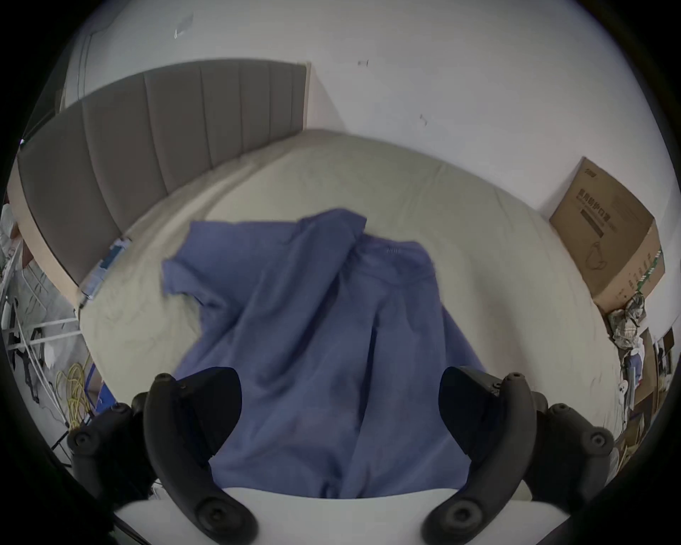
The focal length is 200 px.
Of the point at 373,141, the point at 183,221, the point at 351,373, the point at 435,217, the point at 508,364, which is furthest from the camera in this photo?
the point at 373,141

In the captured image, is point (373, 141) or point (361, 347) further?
point (373, 141)

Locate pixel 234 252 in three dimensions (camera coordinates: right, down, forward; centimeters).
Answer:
(-15.1, -2.9, 26.0)

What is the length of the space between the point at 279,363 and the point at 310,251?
13.6 cm

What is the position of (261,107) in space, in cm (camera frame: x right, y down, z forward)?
(-28.4, -59.5, 52.5)

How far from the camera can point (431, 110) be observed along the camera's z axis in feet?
2.180

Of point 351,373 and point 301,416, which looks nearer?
point 301,416

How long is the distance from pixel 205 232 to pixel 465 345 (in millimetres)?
415

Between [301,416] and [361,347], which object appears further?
[361,347]

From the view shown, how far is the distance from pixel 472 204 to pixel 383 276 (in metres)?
0.465

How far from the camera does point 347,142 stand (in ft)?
2.244

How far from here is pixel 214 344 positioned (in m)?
0.176

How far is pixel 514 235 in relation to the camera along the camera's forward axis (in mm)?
439

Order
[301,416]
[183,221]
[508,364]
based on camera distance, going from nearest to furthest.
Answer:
[301,416] < [508,364] < [183,221]

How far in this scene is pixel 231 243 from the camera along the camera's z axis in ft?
0.880

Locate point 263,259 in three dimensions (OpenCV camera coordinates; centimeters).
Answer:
(-10.4, -1.8, 25.7)

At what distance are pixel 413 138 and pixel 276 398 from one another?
1.086 metres

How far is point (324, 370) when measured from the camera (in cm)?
17.5

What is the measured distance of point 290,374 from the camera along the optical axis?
0.173m

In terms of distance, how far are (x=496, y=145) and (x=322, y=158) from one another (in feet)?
2.819

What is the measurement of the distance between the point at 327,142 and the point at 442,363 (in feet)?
2.542

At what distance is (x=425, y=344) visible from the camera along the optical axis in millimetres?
203

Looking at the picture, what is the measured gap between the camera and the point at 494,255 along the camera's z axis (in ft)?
1.159
